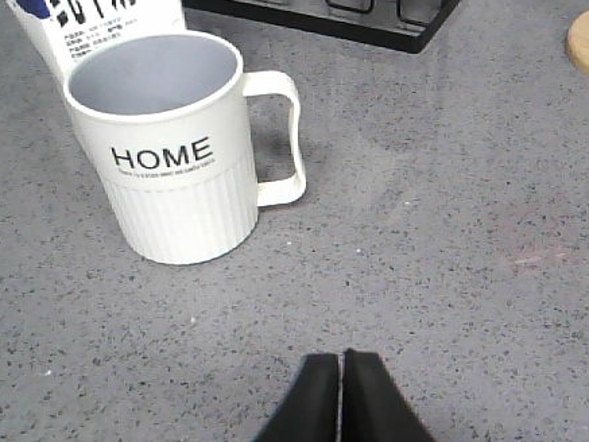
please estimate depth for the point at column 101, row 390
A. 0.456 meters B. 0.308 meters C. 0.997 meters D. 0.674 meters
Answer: B.
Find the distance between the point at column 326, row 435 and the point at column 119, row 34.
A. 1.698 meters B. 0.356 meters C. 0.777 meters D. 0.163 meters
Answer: B.
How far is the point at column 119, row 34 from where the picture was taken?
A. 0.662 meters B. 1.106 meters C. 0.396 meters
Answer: C.
